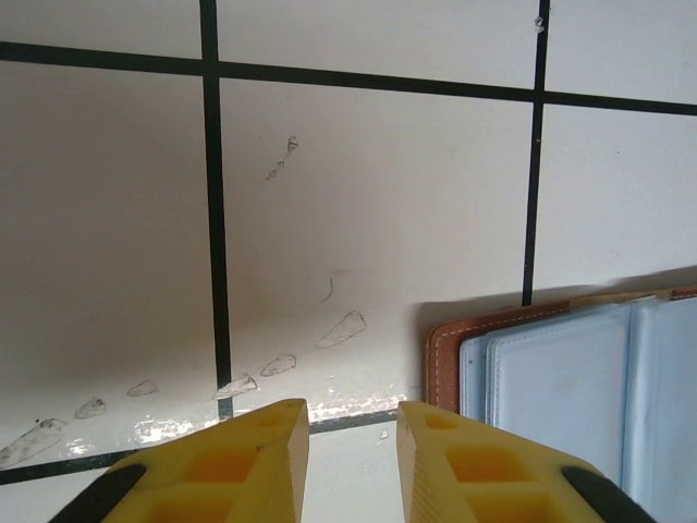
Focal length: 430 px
How far is the spot at <663, 475> from me, looking through this camera, in cm? Roughly is fine. Leave out the unit. Answer: 17
Compare the depth of the spot at <659, 390> and the spot at <233, 228>. Which is farther? Answer: spot at <659, 390>
Guess how far the spot at <587, 35> is from the lens. Answer in cm. Roughly is fine. Leave out the unit. Answer: 14
how far away is the spot at <142, 111> from the camera in this shot
Answer in cm. Roughly is fine. Leave out the unit. Answer: 10
What's the camera's distance to the spot at <432, 413>, in cm? Roughly is fine. Leave out the unit. Answer: 8
Judge whether the spot at <598, 25> lies more than 30 cm away from the camera. (Y/N) Answer: N.
Distance from the spot at <233, 228> to the spot at <659, 390>, in cm? Roughly is fine. Leave out the unit. Answer: 16
